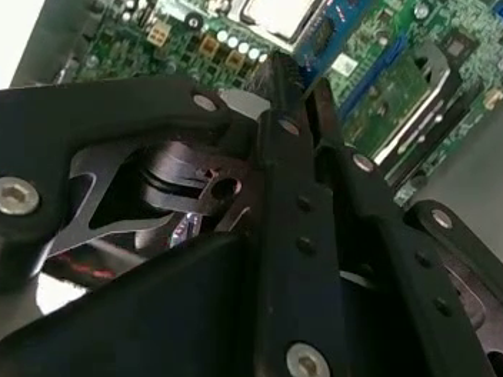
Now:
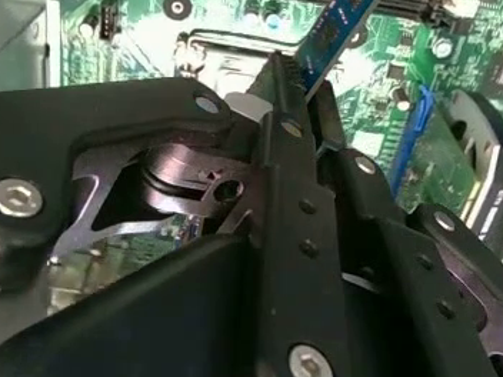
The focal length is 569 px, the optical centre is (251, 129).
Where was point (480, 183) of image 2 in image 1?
[430, 92]
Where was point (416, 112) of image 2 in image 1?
[390, 48]
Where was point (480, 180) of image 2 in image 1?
[430, 91]
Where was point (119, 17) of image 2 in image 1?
out of view
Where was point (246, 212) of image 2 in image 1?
on the gripper
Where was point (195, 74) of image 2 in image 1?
out of view
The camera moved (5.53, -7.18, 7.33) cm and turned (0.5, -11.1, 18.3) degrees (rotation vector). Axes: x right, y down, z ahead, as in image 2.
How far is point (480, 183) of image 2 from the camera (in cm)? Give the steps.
Match in image 1: (430, 92)
Lens distortion: small
Without the rotation = (430, 92) rotated by (-0.5, 11.1, -18.3) degrees = (536, 17)
Parallax in y = 17 - 183 = -166 px
Pixels from centre = 17 - 129 = -112 px
Depth = (focal length * move down - pixels from centre * move ahead) / parallax = (569 * (-7.18) - (-112) * 7.33) / (-166) = (-4085.42 - (-820.96)) / (-166) = -3264.46 / (-166) = 19.7 cm
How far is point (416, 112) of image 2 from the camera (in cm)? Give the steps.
Match in image 1: (390, 48)
Lens distortion: small
Without the rotation = (390, 48) rotated by (-0.5, 11.1, -18.3) degrees = (477, -12)
Parallax in y = -12 - 112 = -124 px
Pixels from centre = -12 - 129 = -141 px
Depth = (focal length * move down - pixels from centre * move ahead) / parallax = (569 * (-7.18) - (-141) * 7.33) / (-124) = (-4085.42 - (-1033.53)) / (-124) = -3051.89 / (-124) = 24.6 cm
